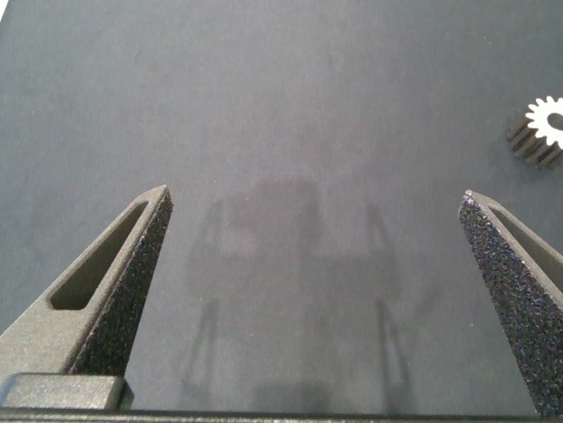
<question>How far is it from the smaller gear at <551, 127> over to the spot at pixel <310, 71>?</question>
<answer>Around 6.9 in.</answer>
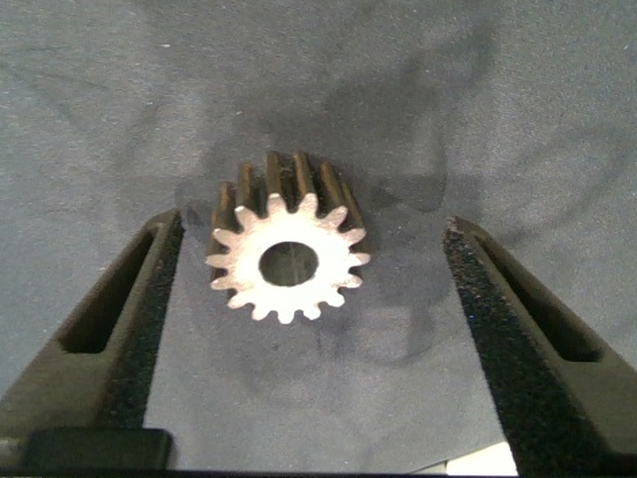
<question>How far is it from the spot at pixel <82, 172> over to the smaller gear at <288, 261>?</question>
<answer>Around 2.5 in.</answer>
